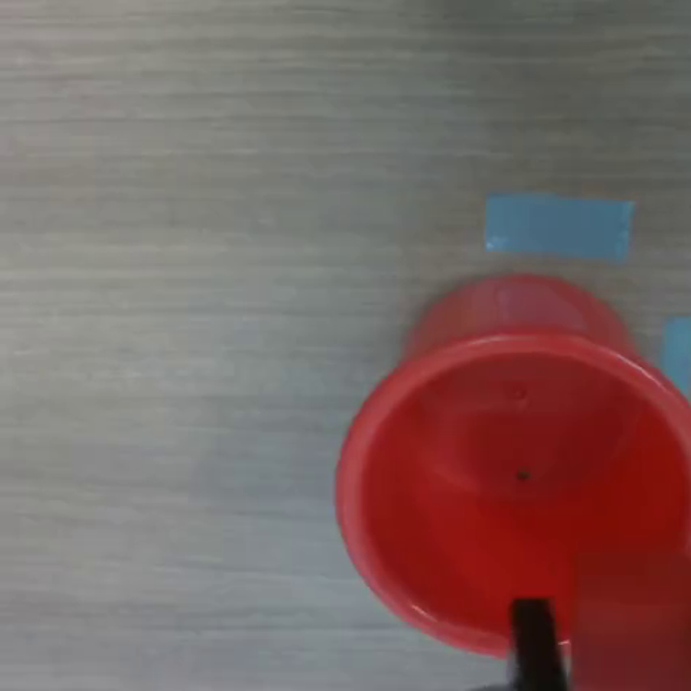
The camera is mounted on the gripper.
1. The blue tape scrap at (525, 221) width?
17 mm.
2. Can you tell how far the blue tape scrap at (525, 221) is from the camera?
267 mm.
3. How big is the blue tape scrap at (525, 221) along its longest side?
43 mm.
